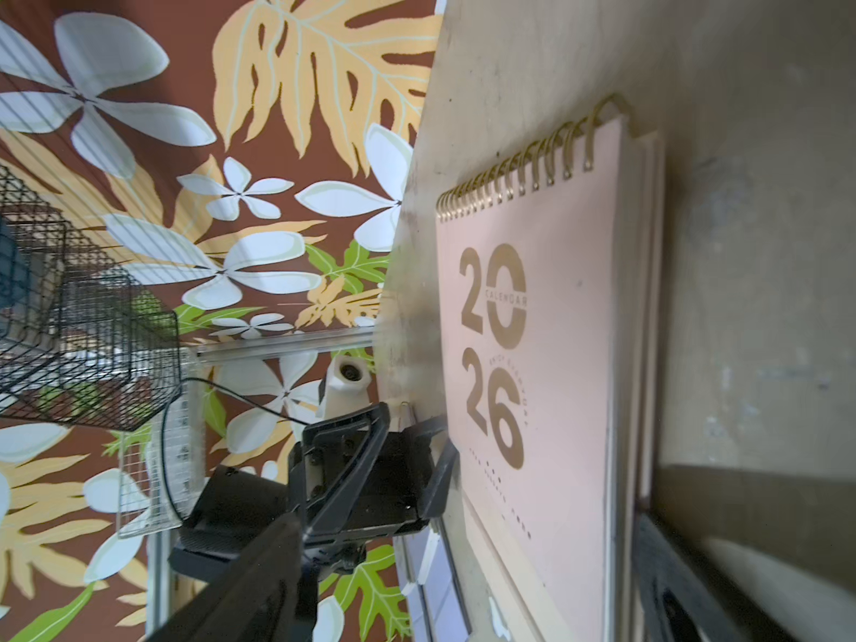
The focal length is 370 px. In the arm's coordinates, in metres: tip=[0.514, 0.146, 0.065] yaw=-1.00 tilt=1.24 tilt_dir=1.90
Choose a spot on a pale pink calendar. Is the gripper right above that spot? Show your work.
Pale pink calendar: at (537, 367)
Going straight down, the gripper lands at: (586, 499)
Error right in the picture ≈ -0.028 m
Error up in the picture ≈ 0.029 m
Picture right, in the arm's axes = (cos(yaw), sin(yaw)) = (cos(-1.00), sin(-1.00)) = (0.540, -0.841)
Picture up, in the arm's axes = (-sin(yaw), cos(yaw)) = (0.841, 0.540)
Move = error right × picture right + error up × picture up = -0.028 × (0.540, -0.841) + 0.029 × (0.841, 0.540) = (0.009, 0.039) m
New position = tip + move = (0.514, 0.146) + (0.009, 0.039) = (0.523, 0.185) m
Length of the move = √(0.009² + 0.039²) = 0.040 m
Lined up (within 0.02 m)? 0.040 ≥ 0.02, so no
